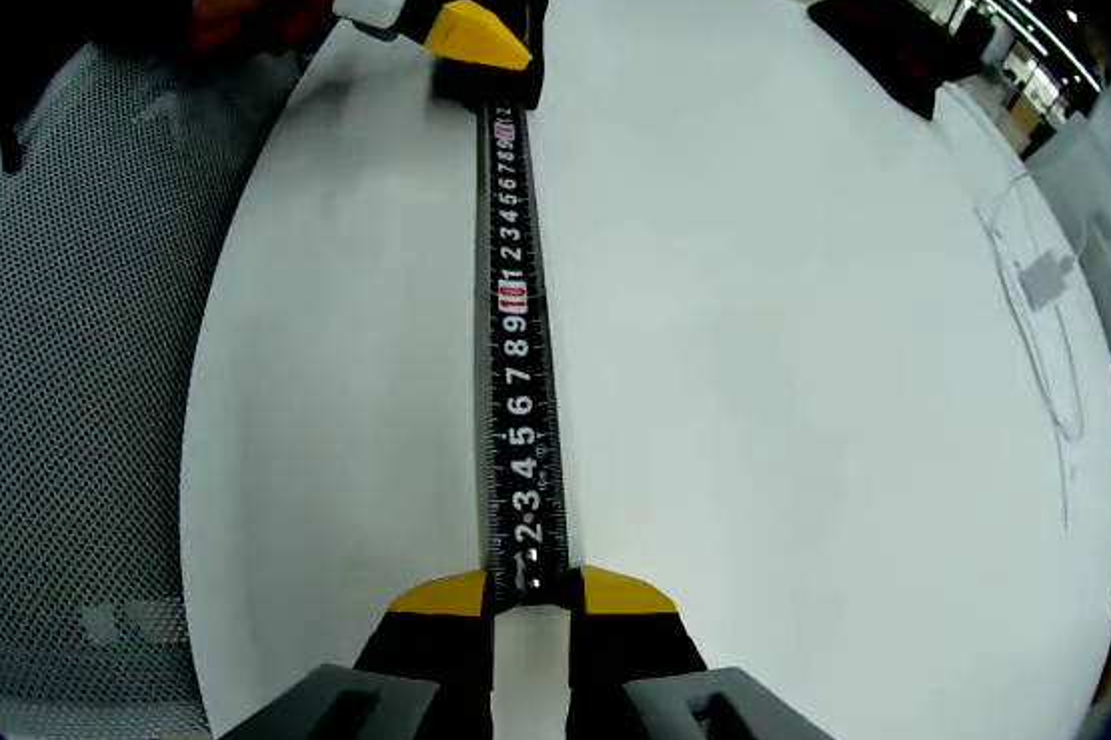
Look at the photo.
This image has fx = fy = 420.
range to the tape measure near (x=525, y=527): 11.2 centimeters.
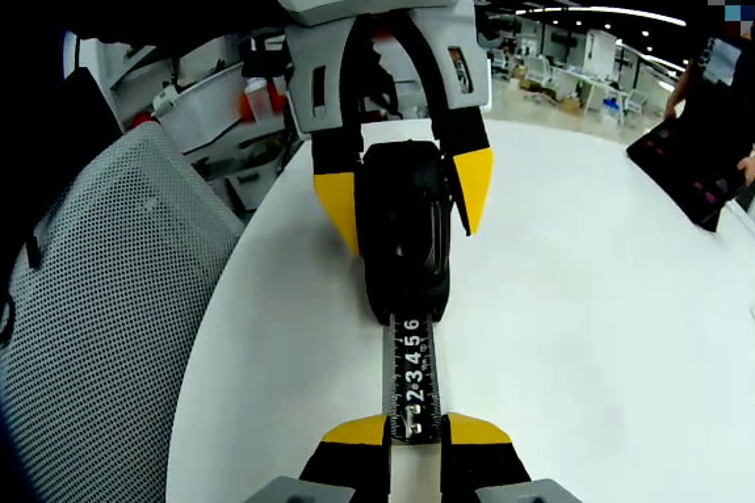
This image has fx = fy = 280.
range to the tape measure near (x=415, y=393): 12.4 centimeters.
